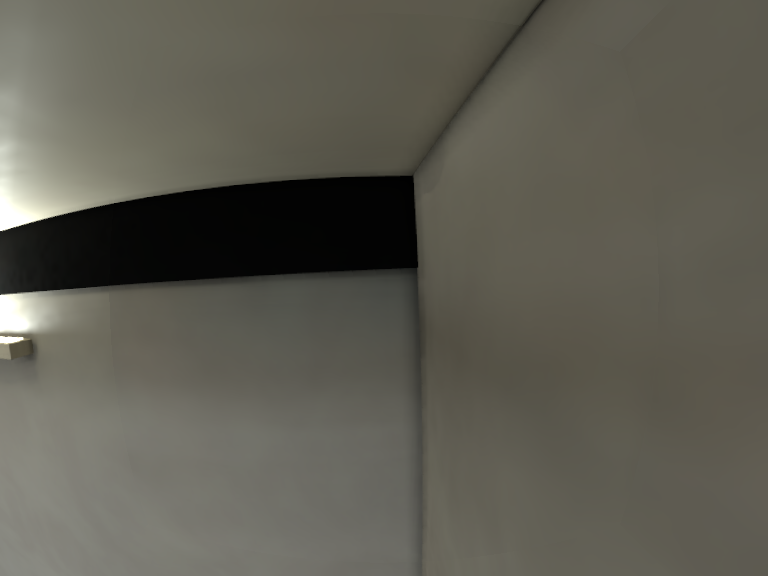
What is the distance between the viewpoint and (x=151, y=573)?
2.087ft

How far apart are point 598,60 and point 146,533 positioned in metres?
1.211

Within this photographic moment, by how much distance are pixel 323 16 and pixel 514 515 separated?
1.423 feet

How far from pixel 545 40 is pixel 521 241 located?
0.501ft

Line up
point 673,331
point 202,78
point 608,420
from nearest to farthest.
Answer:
1. point 673,331
2. point 608,420
3. point 202,78

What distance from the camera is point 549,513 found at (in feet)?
0.663

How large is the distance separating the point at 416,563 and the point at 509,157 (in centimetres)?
94.0

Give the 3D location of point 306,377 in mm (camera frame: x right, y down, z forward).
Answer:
(-152, 176, 660)

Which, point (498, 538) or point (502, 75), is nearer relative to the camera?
point (502, 75)

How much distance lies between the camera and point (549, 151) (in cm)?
20.2

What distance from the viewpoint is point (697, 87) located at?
0.265 ft

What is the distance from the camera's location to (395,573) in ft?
2.321

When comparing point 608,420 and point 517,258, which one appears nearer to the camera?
point 608,420

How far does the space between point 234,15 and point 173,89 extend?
0.121 meters

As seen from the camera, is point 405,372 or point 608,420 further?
point 405,372

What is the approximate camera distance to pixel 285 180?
0.628 meters

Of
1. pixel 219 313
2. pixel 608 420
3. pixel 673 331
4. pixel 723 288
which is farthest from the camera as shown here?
pixel 219 313

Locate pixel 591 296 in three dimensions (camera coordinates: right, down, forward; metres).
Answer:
(0.117, 0.005, 0.174)

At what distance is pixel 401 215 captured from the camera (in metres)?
0.654

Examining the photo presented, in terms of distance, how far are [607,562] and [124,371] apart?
861mm

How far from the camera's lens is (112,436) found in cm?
61.6

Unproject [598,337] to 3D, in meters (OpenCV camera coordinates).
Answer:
(0.119, 0.028, 0.168)

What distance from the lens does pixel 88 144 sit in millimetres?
300
